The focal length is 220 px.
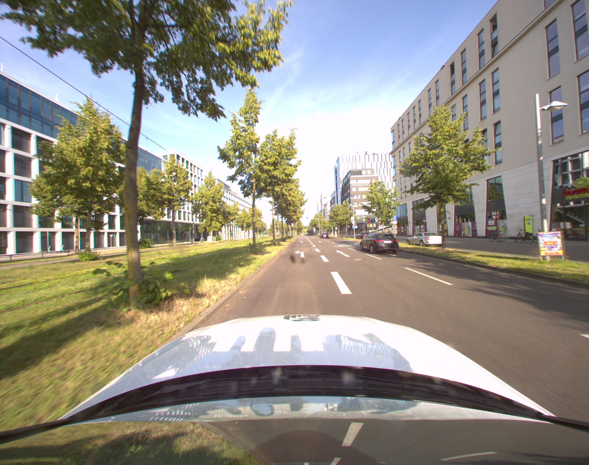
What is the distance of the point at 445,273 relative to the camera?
7.92 meters

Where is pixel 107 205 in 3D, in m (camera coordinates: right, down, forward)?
(-22.94, -3.01, 26.42)

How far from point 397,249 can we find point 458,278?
283 inches

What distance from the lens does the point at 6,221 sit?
2812 cm

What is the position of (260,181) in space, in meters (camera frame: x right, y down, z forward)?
(-2.20, -2.87, 12.79)

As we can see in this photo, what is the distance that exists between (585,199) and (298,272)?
24223mm

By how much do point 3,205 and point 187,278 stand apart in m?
39.9

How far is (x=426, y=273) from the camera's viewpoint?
25.9 ft

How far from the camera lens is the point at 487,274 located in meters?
7.63

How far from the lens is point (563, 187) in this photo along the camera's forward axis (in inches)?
730

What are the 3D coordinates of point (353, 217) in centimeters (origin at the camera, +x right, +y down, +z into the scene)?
(993, -252, 4029)

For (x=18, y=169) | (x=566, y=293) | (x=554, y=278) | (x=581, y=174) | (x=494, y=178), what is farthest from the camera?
(x=18, y=169)

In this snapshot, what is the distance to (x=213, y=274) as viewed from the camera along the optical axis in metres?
7.79

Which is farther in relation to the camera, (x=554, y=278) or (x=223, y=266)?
(x=223, y=266)

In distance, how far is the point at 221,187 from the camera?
3470 cm

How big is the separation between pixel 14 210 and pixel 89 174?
2927cm

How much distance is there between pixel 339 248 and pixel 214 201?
22823mm

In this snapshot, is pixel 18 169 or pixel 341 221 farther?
pixel 341 221

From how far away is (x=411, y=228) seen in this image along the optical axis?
145ft

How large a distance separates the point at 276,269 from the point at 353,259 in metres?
4.98

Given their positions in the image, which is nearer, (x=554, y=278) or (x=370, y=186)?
(x=554, y=278)

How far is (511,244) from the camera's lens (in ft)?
59.1

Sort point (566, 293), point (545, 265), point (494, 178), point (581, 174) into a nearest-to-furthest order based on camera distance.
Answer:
point (566, 293)
point (545, 265)
point (581, 174)
point (494, 178)
